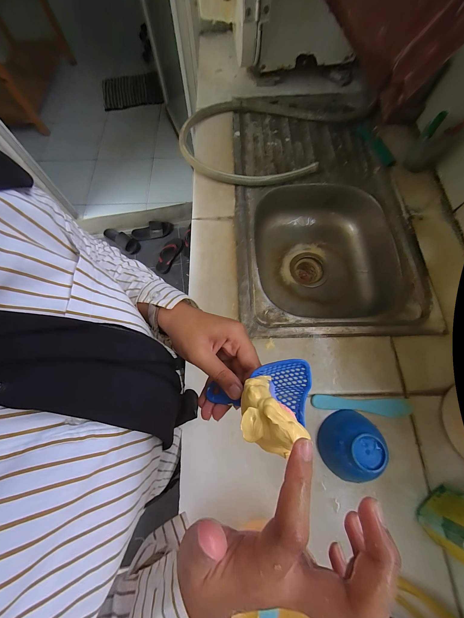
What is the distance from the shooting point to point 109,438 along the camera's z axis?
15.9 centimetres

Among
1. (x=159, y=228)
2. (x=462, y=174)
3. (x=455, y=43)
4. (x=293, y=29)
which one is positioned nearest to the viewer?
(x=455, y=43)

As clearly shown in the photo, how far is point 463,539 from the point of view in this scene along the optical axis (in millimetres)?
259

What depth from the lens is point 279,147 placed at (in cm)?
61.4

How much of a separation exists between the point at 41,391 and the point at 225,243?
0.44 meters

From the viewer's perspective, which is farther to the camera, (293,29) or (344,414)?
(293,29)

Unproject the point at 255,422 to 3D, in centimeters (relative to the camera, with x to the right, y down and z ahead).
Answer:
(1.6, 7.9, 15.1)

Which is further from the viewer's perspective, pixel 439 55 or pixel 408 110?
pixel 408 110

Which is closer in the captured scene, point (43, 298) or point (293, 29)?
point (43, 298)

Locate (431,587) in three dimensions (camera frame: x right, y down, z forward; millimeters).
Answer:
(280, 394, 297)

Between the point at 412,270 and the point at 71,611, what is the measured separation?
663 mm

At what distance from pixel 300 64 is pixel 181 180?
1151 mm

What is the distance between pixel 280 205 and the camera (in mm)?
608

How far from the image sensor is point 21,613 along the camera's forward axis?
105 millimetres

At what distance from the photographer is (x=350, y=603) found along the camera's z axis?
98 millimetres

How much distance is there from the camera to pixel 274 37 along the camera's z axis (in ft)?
1.93

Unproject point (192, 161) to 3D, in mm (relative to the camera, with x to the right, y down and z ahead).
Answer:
(-97, -351, 563)

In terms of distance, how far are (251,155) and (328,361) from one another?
54.2 centimetres

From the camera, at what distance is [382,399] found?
38.9cm

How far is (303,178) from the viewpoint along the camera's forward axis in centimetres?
57.9

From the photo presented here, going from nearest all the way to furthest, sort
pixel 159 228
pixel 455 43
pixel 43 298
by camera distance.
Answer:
pixel 43 298 < pixel 455 43 < pixel 159 228

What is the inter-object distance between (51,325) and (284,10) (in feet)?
2.67

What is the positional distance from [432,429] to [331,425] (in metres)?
0.17
